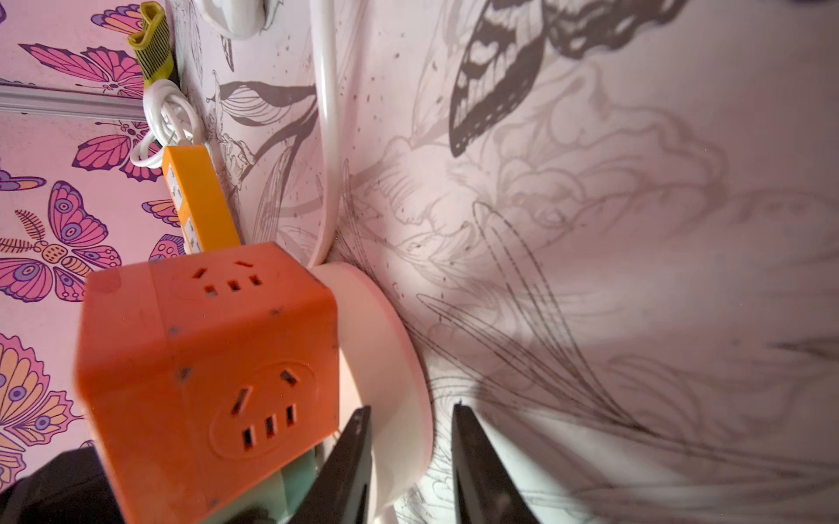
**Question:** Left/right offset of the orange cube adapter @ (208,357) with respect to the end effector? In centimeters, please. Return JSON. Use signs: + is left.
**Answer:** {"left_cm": 5.2}

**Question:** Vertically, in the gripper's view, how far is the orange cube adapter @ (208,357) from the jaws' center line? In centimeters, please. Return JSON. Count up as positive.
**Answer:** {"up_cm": 3.4}

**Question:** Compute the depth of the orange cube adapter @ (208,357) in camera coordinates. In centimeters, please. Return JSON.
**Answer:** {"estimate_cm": 7.4}

